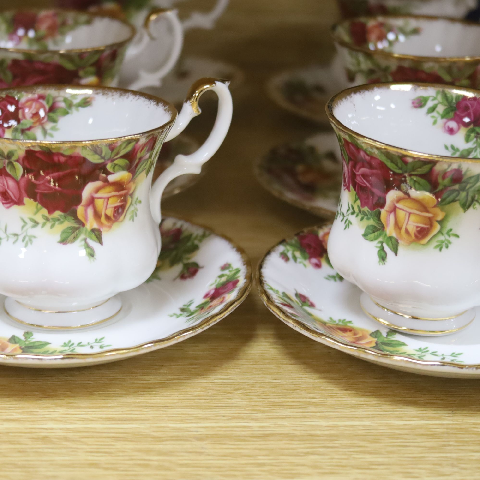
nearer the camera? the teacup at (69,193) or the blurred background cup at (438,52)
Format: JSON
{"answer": "teacup"}

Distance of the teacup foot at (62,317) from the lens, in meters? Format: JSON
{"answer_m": 0.453}

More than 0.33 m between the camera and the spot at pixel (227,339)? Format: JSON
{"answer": true}

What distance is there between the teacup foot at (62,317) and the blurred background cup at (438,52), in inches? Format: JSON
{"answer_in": 9.7}

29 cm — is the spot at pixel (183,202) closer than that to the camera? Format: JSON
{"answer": false}

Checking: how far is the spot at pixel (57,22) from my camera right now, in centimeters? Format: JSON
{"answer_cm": 59.4}

